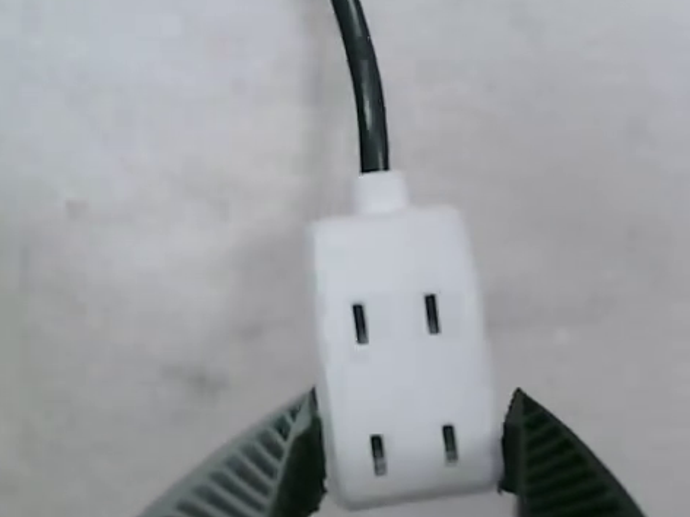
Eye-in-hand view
the socket block grasp width - 27 mm
the socket block len - 47 mm
viewer distance to the socket block - 107 mm
